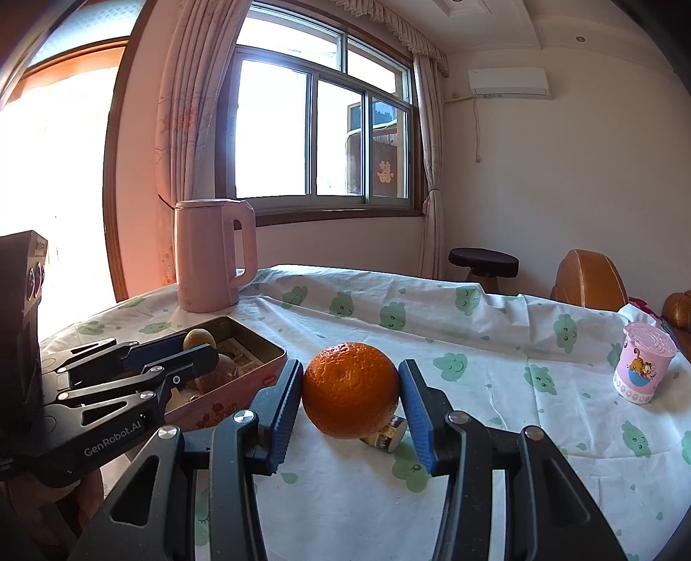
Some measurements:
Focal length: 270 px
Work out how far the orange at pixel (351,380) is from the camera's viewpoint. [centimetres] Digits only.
10.5
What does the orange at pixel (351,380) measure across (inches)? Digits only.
1.6
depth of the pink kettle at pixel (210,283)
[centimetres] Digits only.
45.9
